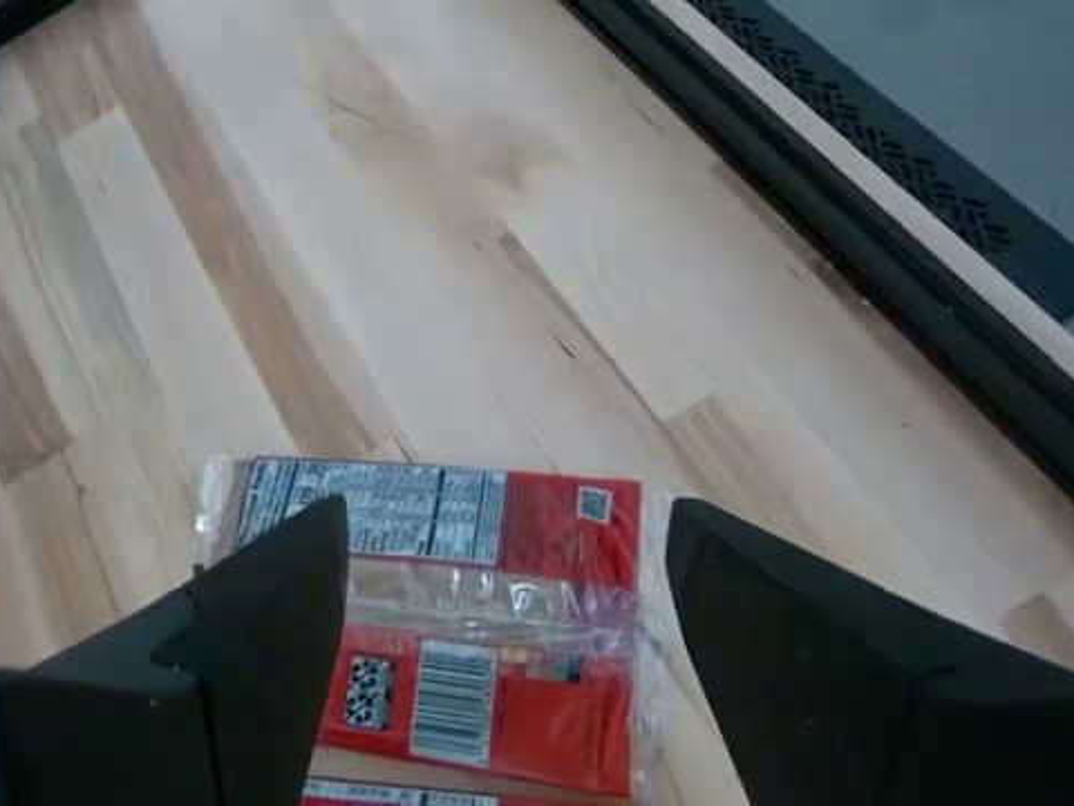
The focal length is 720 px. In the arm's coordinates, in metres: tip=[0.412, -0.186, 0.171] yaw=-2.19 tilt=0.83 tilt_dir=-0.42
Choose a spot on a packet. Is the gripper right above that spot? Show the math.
Packet: at (437, 585)
Where the gripper would land: (571, 659)
Gap right in the image ≈ -0.048 m
Gap up in the image ≈ 0.027 m
Image right, in the arm's axes = (cos(yaw), sin(yaw)) = (cos(-2.19), sin(-2.19)) = (-0.580, -0.814)
Image up, in the arm's axes = (-sin(yaw), cos(yaw)) = (0.814, -0.580)
Move = gap right * image right + gap up * image up = -0.048 * (-0.580, -0.814) + 0.027 * (0.814, -0.580) = (0.050, 0.023) m
Goal = tip + move = (0.412, -0.186) + (0.050, 0.023) = (0.462, -0.163) m
Length of the move = sqrt(0.050^2 + 0.023^2) = 0.055 m
Lined up (within 0.02 m)? 0.055 >= 0.02, so no
